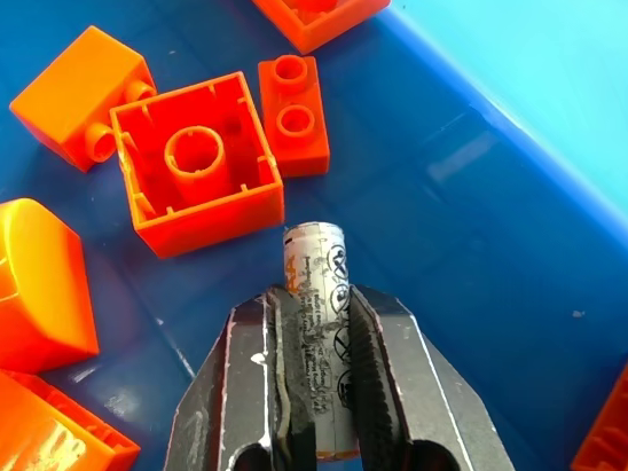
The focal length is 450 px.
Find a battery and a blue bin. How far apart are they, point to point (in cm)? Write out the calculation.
Battery: at (314, 253), depth ≈ 9.5 cm
Blue bin: at (465, 213), depth ≈ 11.1 cm
Gap across the image ≈ 4.1 cm
Depth gap = 11.1 - 9.5 = 1.6 cm
Straight-line distance = sqrt(gap across the image^2 + depth gap^2) = sqrt(4.1^2 + 1.6^2) = 4.4 cm
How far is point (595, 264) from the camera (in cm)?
10.4
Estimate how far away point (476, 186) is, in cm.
11.3
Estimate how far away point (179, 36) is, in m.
0.138
